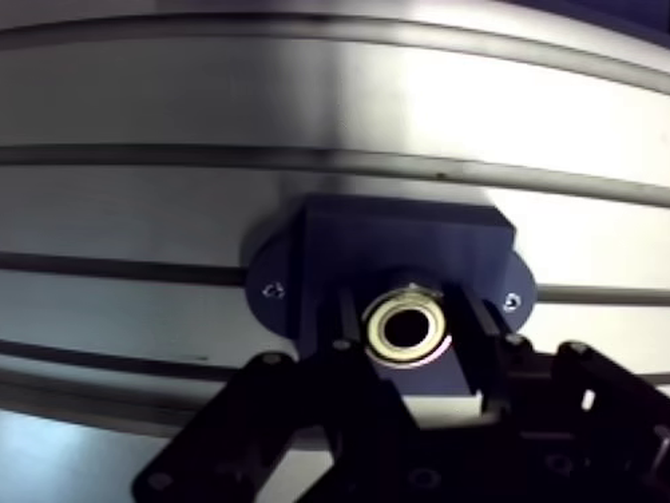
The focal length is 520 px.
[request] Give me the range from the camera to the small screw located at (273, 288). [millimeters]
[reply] 198 mm
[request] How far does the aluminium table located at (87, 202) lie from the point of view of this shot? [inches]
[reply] 7.6 in
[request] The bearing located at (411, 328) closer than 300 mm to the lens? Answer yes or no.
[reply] Yes
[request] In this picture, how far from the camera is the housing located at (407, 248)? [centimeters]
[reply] 17.6 cm
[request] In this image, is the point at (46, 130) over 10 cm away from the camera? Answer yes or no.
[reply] Yes
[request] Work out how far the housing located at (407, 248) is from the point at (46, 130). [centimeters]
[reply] 14.9 cm
